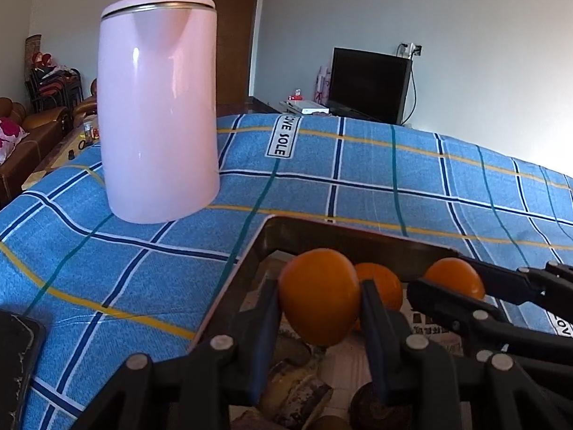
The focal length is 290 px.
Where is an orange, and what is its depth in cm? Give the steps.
Location: (318, 285)
Edge pixels: (279, 301), (360, 293)
Apparent span = √((360 − 279)² + (301 − 293)²) = 81 px
Physical span ≈ 3.1 cm
Distance from the camera = focal length × physical span / apparent span = 290 × 3.1 / 81 = 11.1 cm
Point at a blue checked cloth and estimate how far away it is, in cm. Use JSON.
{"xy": [112, 289], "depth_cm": 17.1}
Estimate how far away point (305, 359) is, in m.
0.140
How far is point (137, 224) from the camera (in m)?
0.243
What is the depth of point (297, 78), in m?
2.875
